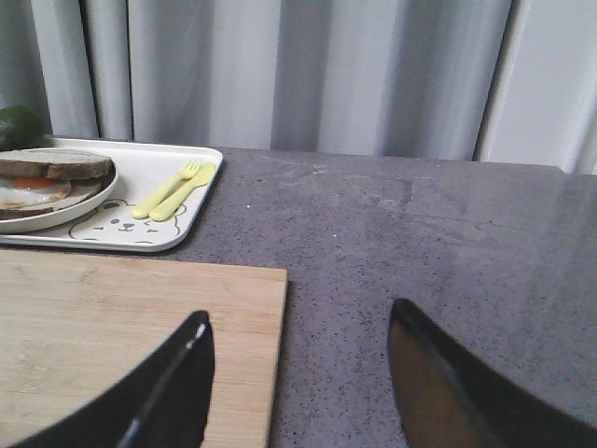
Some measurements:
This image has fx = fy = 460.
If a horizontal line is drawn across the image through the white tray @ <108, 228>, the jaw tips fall below it.
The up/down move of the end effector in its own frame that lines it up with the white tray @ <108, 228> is 4.7 in down.
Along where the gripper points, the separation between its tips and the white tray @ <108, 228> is 14.4 in.
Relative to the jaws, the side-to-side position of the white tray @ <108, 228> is 8.2 in left.
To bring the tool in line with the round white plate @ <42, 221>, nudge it left.
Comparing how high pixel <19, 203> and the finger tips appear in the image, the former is higher.
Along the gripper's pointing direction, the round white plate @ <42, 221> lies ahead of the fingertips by 13.6 in.
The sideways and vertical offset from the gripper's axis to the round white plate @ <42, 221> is 10.5 in left and 4.1 in down.
